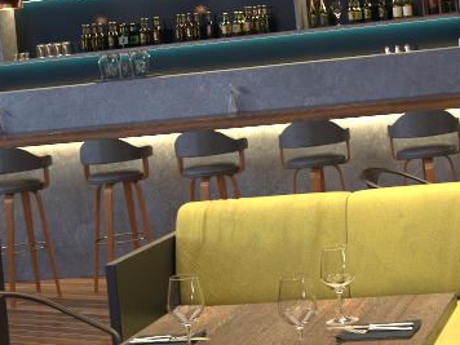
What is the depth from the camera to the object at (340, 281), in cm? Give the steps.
Edge pixels: (333, 247), (342, 329)
Actual size across the view ≈ 22.9 cm
Size in pixels = √((342 - 333)² + (329 - 247)²) = 82 px
Focal length ≈ 1150 px
Depth = focal length × actual size / size in pixels = 1150 × 22.9 / 82 = 321.2 cm
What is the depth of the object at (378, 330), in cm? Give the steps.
Edge pixels: (339, 333), (419, 328)
Actual size across the view ≈ 21.2 cm
Size in pixels = √((419 - 339)² + (333 - 328)²) = 80 px
Depth = focal length × actual size / size in pixels = 1150 × 21.2 / 80 = 304.8 cm
